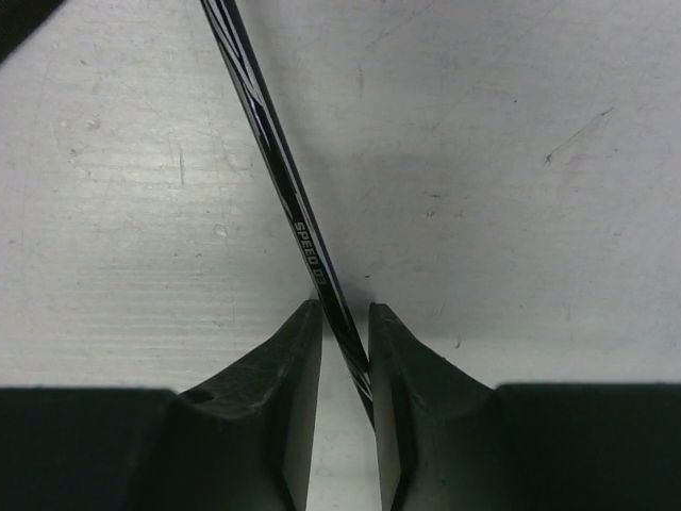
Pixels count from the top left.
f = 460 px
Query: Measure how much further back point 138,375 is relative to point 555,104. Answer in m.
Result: 0.039 metres
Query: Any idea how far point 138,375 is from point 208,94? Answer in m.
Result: 0.099 metres
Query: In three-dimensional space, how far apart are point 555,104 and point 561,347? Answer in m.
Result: 0.086 metres
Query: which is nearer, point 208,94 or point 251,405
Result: point 251,405
